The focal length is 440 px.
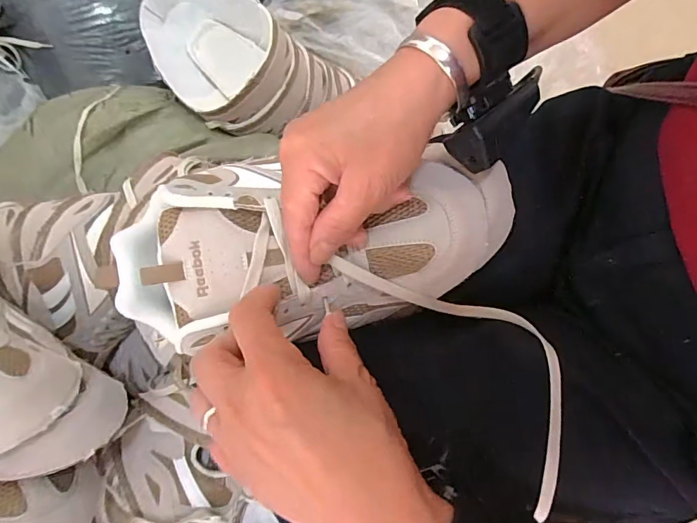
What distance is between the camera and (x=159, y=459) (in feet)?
1.352

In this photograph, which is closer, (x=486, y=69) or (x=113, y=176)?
(x=486, y=69)

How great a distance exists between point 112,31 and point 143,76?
0.274ft

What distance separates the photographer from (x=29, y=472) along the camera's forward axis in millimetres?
341

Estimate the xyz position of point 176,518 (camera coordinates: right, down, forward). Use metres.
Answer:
(-0.150, 0.227, 0.407)

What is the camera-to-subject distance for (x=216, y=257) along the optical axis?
11.00 inches

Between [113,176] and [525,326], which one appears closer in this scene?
[525,326]

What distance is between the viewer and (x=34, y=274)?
453mm

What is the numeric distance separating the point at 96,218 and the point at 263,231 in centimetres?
25.6

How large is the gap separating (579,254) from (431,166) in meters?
0.127

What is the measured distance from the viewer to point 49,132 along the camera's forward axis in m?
0.619

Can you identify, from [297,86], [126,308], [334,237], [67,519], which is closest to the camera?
[334,237]

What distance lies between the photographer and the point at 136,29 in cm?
75.9

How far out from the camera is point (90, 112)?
1.950 ft

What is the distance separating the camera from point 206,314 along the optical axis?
28.0cm

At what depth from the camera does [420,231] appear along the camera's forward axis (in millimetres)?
271

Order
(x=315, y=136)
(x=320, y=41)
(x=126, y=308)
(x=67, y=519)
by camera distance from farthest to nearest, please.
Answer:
(x=320, y=41) → (x=67, y=519) → (x=126, y=308) → (x=315, y=136)

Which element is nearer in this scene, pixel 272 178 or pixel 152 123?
pixel 272 178

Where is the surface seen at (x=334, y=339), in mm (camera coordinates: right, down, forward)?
(-7, 44, 254)

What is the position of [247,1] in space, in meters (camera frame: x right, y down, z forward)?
(-0.130, -0.341, 0.594)

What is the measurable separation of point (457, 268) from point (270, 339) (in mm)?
128

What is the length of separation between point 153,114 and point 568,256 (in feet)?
1.777

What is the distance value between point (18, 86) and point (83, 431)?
0.671 meters
